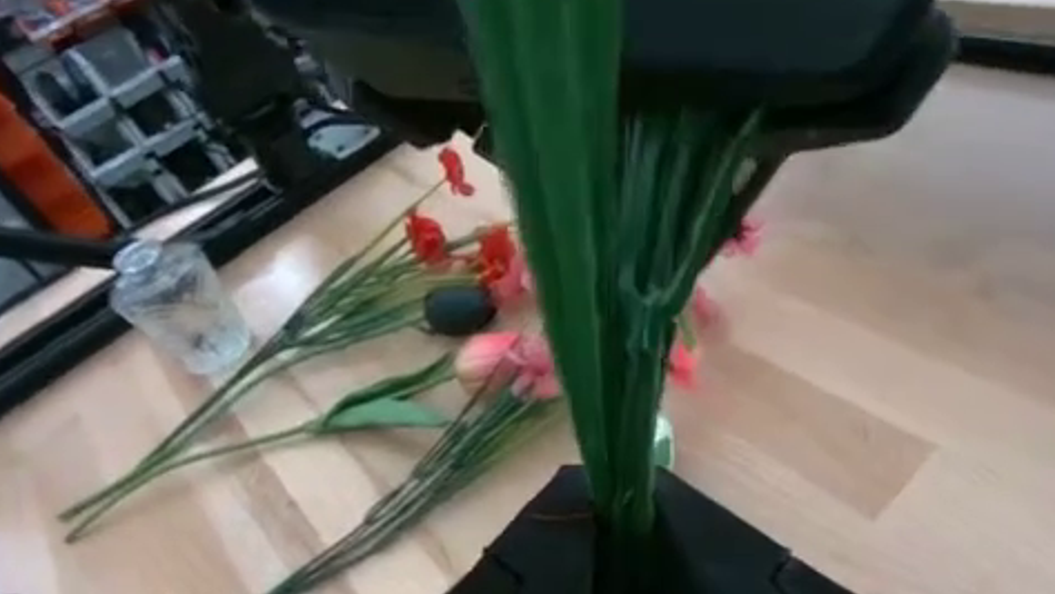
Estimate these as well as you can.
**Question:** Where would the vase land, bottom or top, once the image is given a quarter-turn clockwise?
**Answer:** top

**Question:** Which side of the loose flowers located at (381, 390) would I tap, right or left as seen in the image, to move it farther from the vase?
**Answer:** left

